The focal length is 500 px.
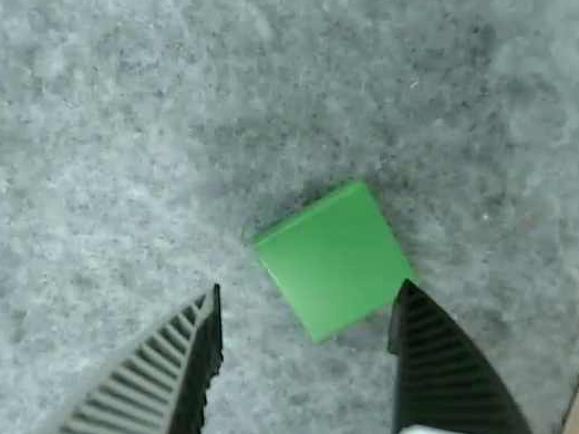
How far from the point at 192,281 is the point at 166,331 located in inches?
1.65

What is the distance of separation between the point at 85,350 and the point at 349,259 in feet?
0.28

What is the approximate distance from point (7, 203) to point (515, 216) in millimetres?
146

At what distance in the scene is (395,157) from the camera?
0.14 m

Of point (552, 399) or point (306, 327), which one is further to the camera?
point (552, 399)

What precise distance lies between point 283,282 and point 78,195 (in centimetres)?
6.3

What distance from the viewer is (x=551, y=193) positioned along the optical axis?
0.489 ft

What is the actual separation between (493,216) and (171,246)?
9.5 centimetres

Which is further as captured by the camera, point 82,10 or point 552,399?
point 552,399

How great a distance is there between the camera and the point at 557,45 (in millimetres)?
140

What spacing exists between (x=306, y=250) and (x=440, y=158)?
46 mm

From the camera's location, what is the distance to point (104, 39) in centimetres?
13.1

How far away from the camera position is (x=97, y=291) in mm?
147

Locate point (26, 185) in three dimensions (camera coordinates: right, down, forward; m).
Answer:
(-0.073, -0.009, 0.138)

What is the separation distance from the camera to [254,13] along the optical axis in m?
0.13

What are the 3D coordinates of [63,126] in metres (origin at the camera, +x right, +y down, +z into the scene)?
(-0.061, -0.024, 0.135)

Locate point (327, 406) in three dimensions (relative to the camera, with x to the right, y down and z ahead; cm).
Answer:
(1.2, 6.2, 16.1)

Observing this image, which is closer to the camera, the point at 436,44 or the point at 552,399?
the point at 436,44

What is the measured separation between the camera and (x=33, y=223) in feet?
0.46

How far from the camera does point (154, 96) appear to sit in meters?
0.14

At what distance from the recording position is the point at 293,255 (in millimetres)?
139
